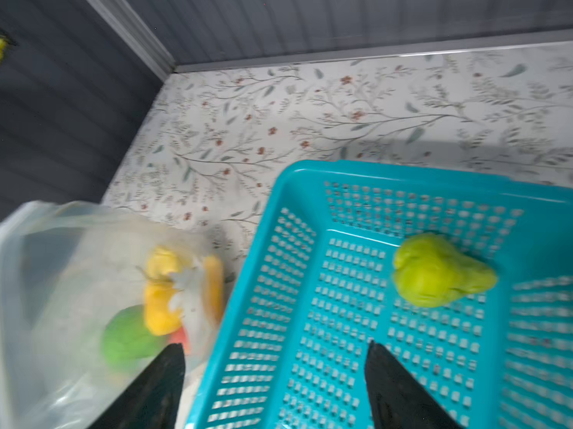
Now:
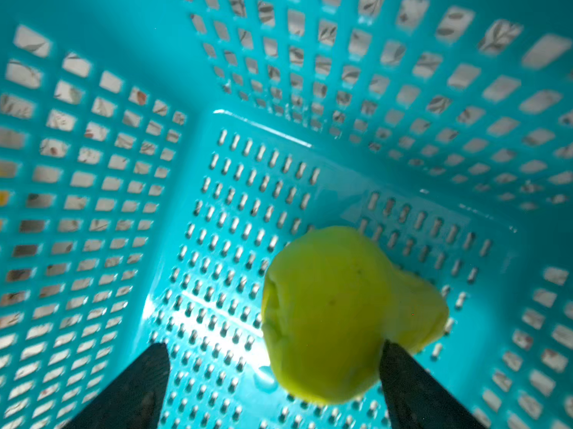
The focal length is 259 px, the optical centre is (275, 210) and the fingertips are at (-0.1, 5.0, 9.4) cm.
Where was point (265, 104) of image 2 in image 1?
[353, 224]
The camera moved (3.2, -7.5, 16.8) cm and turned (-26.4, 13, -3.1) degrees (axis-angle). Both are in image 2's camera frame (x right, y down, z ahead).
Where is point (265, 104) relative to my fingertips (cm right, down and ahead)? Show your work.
In image 1: (353, 224)
Lens distortion: small
Without the rotation = (353, 224) rotated by (26.4, -13, 3.1) degrees = (297, 103)
Disparity in x = 297 − 265 = 32 px
Pixels from centre = 297 − 275 = 22 px
Depth = (focal length × move right − pixels from centre × move ahead) / disparity = (259 × 3.2 − 22 × 16.8) / 32 = (828.8 − 369.6) / 32 = 459.2 / 32 = 14.3 cm
Right of the camera ≈ -0.5 cm
Down from the camera ≈ -5.5 cm
Offset = (right, down, depth) − fingertips = (-0.5, -5.5, 14.3) − (-0.1, 5.0, 9.4) = (-0.4, -10.5, 4.9) cm
If I closed now, would that point be between the fingertips? no
